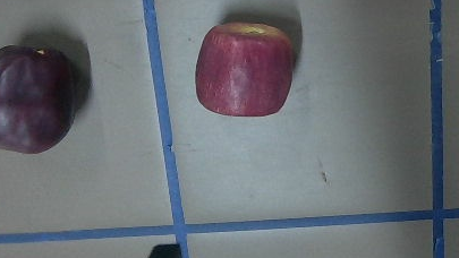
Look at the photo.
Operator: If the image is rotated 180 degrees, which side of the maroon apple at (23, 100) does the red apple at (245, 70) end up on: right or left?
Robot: Left.
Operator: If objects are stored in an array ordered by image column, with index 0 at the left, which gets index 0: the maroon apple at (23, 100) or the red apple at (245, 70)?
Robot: The maroon apple.
